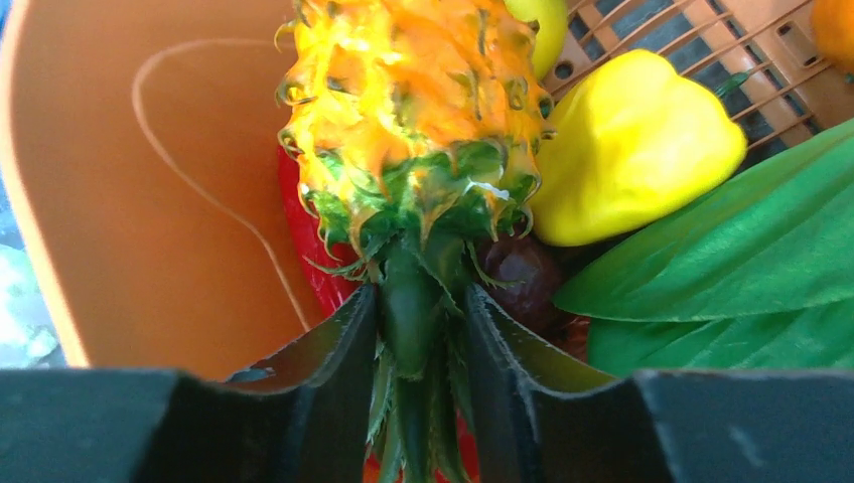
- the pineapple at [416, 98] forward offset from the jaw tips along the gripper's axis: 1.4 centimeters
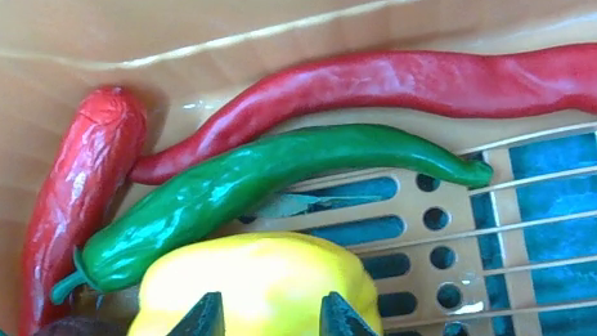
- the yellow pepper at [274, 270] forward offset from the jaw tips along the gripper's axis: 1.8 centimeters
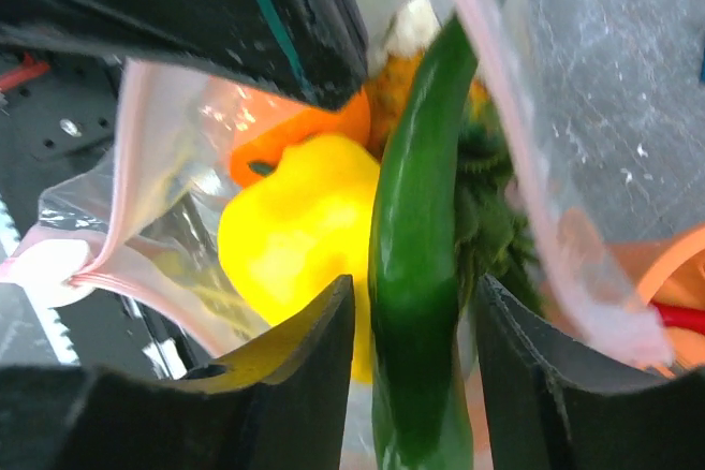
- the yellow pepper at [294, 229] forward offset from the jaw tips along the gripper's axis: 1.6 centimeters
